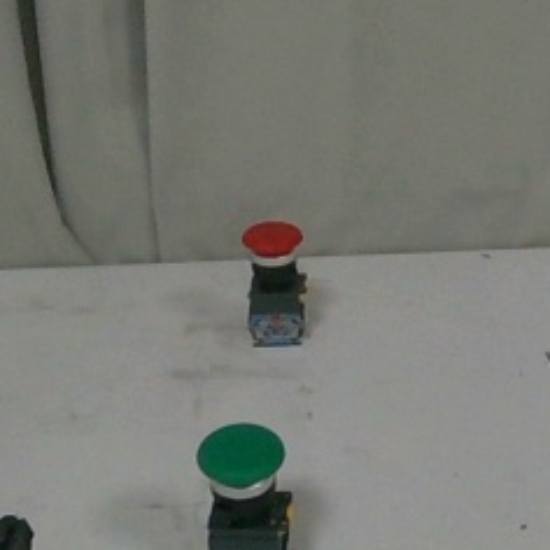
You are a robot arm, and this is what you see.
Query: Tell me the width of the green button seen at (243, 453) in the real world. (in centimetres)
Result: 3.6 cm
